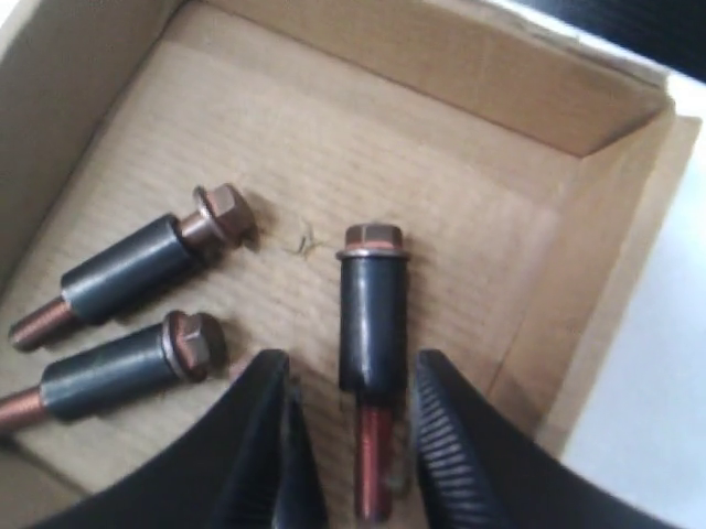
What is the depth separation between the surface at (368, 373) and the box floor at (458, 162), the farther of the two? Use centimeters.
2.3 centimeters

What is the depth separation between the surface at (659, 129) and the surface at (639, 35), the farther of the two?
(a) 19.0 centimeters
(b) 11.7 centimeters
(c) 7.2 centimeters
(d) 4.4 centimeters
d

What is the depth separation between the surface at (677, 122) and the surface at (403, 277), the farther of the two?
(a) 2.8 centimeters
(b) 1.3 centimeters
a

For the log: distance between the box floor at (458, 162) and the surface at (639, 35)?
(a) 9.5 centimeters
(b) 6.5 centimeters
b

